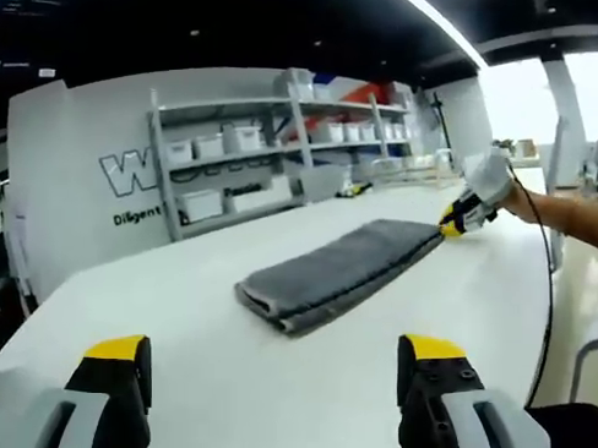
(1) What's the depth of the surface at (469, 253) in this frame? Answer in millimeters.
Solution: 337 mm
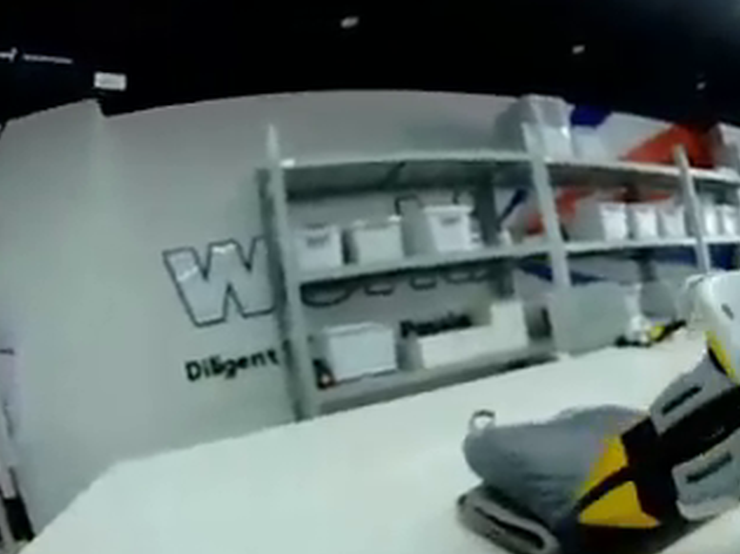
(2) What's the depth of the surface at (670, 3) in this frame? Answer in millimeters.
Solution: 2548 mm
